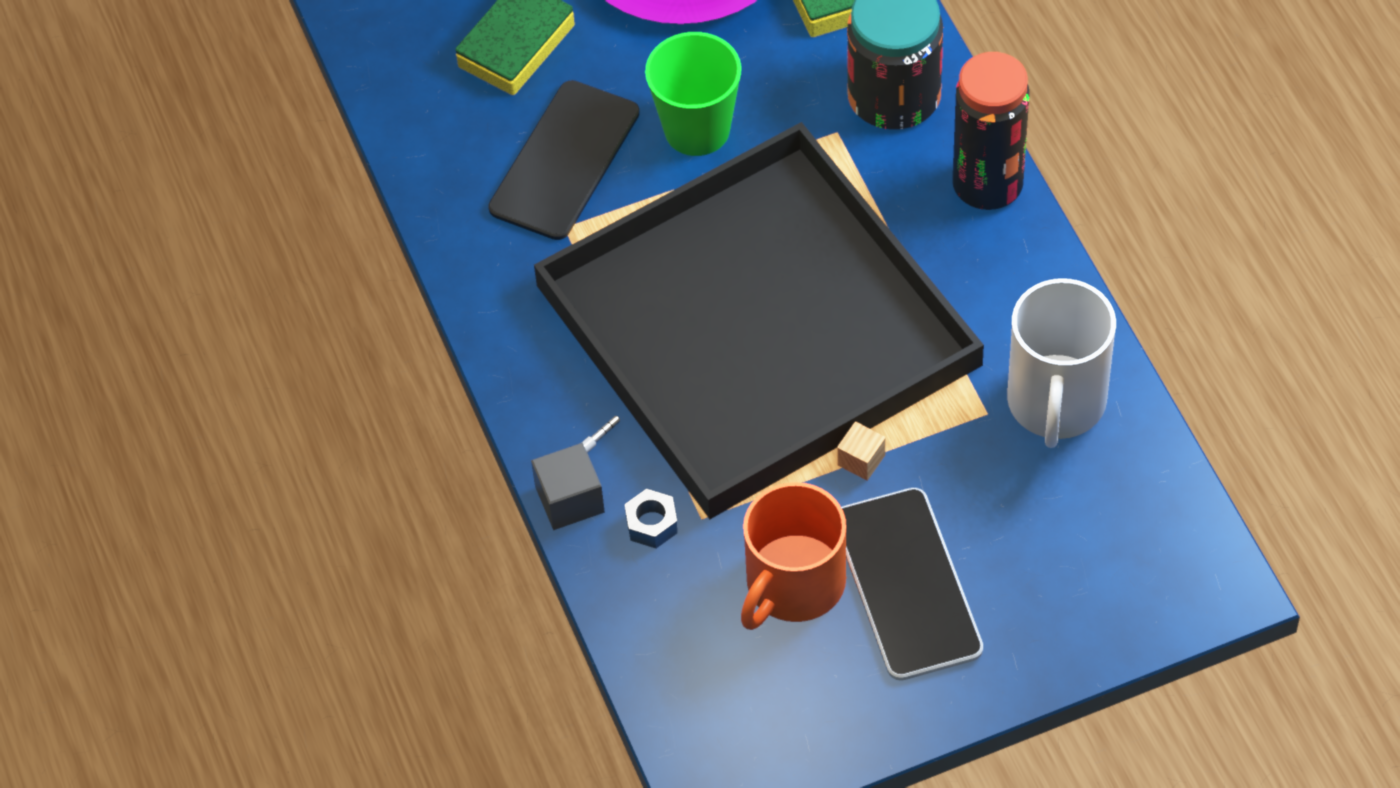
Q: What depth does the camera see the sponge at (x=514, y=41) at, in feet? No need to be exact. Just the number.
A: 10
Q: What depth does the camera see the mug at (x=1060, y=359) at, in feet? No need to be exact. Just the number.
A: 9
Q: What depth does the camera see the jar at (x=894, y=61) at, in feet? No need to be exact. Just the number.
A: 9
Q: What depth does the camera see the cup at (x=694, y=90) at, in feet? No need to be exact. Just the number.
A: 10
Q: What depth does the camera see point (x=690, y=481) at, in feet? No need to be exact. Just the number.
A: 9
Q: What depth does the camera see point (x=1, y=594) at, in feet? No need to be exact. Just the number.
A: 12
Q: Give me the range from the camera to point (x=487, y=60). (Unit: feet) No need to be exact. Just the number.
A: 10
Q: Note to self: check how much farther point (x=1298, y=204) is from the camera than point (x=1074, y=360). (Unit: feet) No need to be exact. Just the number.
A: 3
